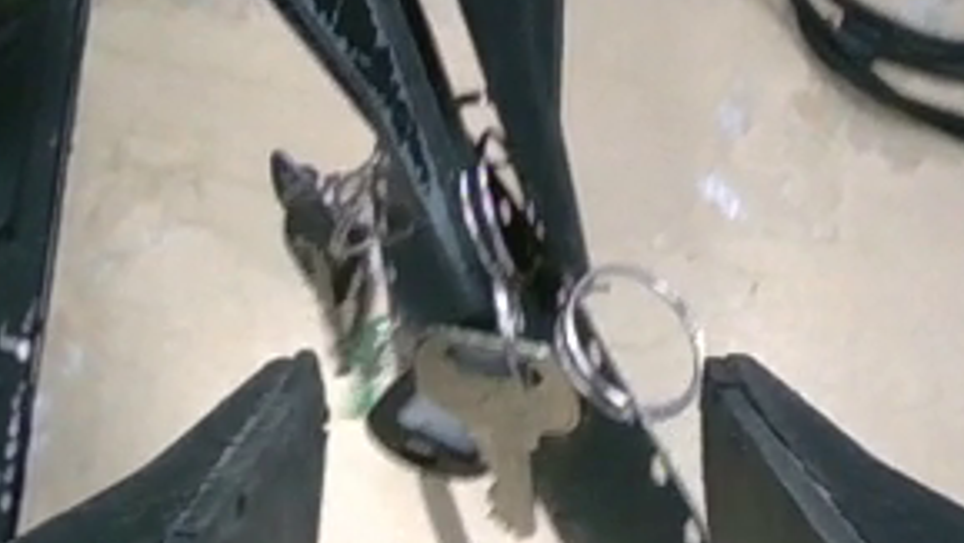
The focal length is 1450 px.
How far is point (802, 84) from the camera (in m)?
0.612
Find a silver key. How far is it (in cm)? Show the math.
Position in the image: (492, 384)
Opposite edges: (475, 435), (567, 380)
Apparent span = √((567 − 475)² + (435 − 380)²) = 107 px
Physical span ≈ 1.6 cm
Depth = focal length × physical span ÷ apparent span = 1450 × 1.6 ÷ 107 = 21.7 cm
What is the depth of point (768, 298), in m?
0.551
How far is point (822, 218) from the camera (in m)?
0.575
